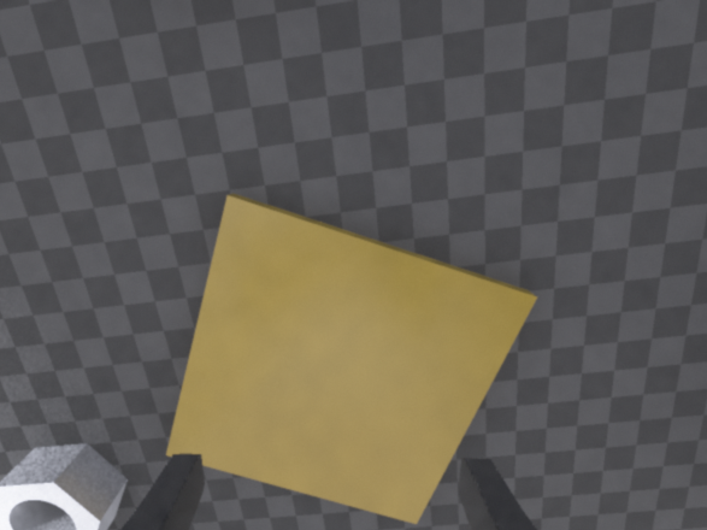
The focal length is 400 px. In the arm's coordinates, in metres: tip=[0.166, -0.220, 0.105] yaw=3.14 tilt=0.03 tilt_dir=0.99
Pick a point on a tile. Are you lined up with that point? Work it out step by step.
Tile: at (337, 360)
Where the gripper would land: (334, 369)
Offset right in the picture ~ 0.001 m
Offset up in the picture ~ 0.003 m
Picture right, in the arm's axes = (cos(yaw), sin(yaw)) = (cos(3.14), sin(3.14)) = (-1.000, 0.002)
Picture up, in the arm's axes = (-sin(yaw), cos(yaw)) = (-0.002, -1.000)
Move = offset right * picture right + offset up * picture up = 0.001 * (-1.000, 0.002) + 0.003 * (-0.002, -1.000) = (-0.001, -0.003) m
Goal = tip + move = (0.166, -0.220) + (-0.001, -0.003) = (0.165, -0.223) m
Length of the move = sqrt((-0.001)**2 + (-0.003)**2) = 0.003 m
Lined up (within 0.02 m)? 0.003 < 0.02, so yes
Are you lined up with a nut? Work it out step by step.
Nut: at (63, 486)
Where the gripper would land: (334, 369)
Offset right in the picture ~ -0.096 m
Offset up in the picture ~ -0.042 m
Picture right, in the arm's axes = (cos(yaw), sin(yaw)) = (cos(3.14), sin(3.14)) = (-1.000, 0.002)
Picture up, in the arm's axes = (-sin(yaw), cos(yaw)) = (-0.002, -1.000)
Move = offset right * picture right + offset up * picture up = -0.096 * (-1.000, 0.002) + (-0.042) * (-0.002, -1.000) = (0.096, 0.042) m
Goal = tip + move = (0.166, -0.220) + (0.096, 0.042) = (0.262, -0.178) m
Length of the move = sqrt(0.096**2 + 0.042**2) = 0.105 m
Lined up (within 0.02 m)? 0.105 >= 0.02, so no
